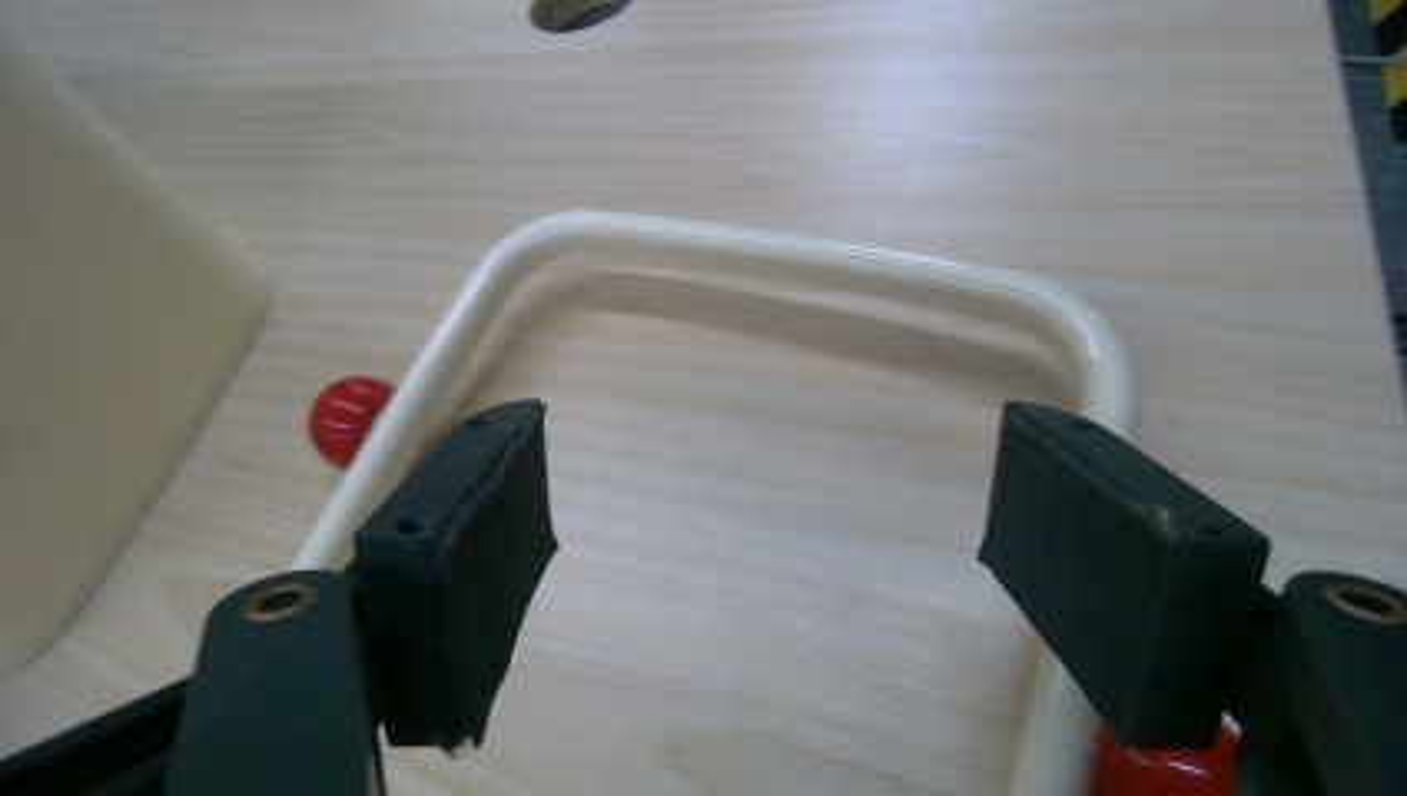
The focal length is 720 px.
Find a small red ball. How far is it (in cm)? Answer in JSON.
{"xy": [346, 412], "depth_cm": 18.1}
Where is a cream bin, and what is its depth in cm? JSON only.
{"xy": [101, 333], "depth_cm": 19.0}
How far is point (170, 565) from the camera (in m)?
0.195
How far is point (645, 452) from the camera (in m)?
0.179
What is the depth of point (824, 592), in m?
0.152
